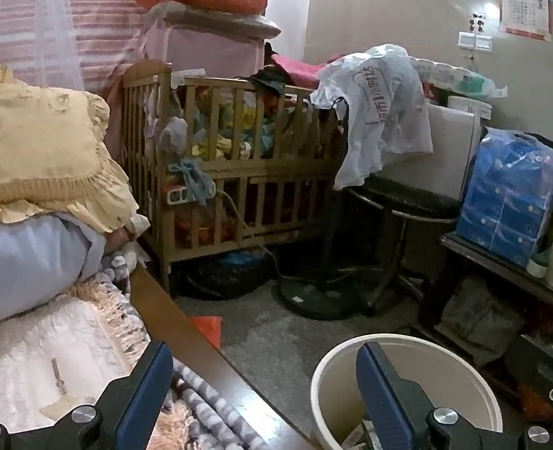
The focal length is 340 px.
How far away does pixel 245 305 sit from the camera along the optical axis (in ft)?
4.26

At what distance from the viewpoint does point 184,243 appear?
1.18 metres

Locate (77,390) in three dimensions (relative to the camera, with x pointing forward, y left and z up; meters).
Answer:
(0.311, 0.228, -0.183)

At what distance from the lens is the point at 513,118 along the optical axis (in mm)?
1175

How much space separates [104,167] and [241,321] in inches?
33.01

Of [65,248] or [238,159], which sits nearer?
[65,248]

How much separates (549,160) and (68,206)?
1.15 metres

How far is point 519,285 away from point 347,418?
2.132 ft

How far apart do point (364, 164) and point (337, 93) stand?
255 mm

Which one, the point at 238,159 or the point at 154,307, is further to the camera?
the point at 238,159

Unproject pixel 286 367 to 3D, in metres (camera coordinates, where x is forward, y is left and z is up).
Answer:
(1.014, -0.034, -0.445)

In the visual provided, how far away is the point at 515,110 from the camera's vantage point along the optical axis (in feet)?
3.81

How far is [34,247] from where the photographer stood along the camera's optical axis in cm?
39.6

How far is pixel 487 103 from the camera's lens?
117.2 centimetres

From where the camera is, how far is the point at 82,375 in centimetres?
33.1

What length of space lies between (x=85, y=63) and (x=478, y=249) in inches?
68.20

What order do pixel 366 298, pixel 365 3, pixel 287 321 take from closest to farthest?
pixel 287 321, pixel 366 298, pixel 365 3

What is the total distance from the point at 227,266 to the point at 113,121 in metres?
0.85

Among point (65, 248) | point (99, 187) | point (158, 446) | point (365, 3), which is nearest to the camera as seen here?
point (158, 446)

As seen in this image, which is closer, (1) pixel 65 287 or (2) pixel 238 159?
(1) pixel 65 287

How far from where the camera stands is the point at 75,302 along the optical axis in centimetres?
42.8

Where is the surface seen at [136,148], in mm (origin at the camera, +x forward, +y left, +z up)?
(1267, 550, 316)

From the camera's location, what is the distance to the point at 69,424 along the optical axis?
66mm
